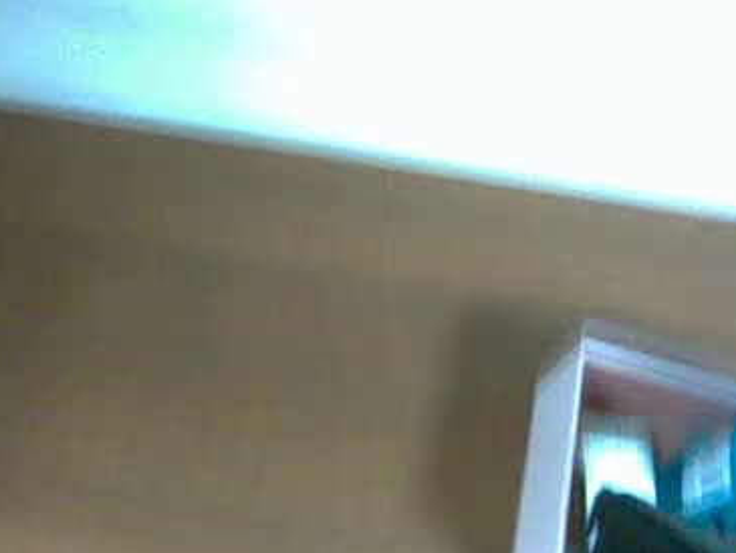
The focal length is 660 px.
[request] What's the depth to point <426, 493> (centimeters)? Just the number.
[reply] 51.6
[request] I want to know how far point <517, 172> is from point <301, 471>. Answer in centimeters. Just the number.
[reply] 38.2
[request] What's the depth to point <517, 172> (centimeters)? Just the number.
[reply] 70.1
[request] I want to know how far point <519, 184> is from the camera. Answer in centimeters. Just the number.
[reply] 69.4
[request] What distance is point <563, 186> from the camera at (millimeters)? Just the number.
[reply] 700
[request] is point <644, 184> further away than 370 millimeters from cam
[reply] yes
